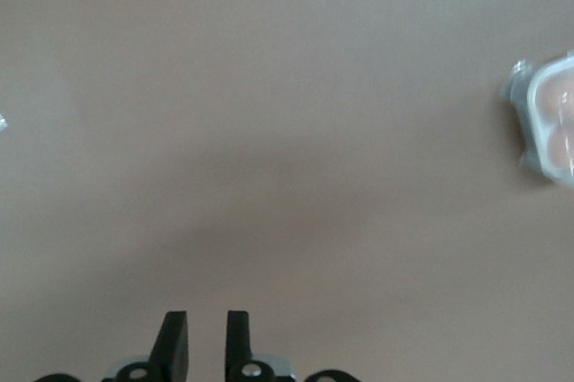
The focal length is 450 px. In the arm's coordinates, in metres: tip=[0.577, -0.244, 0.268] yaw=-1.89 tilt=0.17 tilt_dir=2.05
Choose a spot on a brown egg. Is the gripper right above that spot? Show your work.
Brown egg: at (567, 97)
Going straight down, the gripper lands at: (257, 173)
Gap right in the image ≈ 0.251 m
Gap up in the image ≈ 0.071 m
Image right, in the arm's axes = (cos(yaw), sin(yaw)) = (cos(-1.89), sin(-1.89)) = (-0.314, -0.949)
Image up, in the arm's axes = (-sin(yaw), cos(yaw)) = (0.949, -0.314)
Move = gap right × image right + gap up × image up = 0.251 × (-0.314, -0.949) + 0.071 × (0.949, -0.314) = (-0.011, -0.260) m
Target = tip + move = (0.577, -0.244) + (-0.011, -0.260) = (0.566, -0.504) m
Distance to move = √((-0.011)² + (-0.260)²) = 0.260 m
Lined up (within 0.02 m)? 0.260 ≥ 0.02, so no
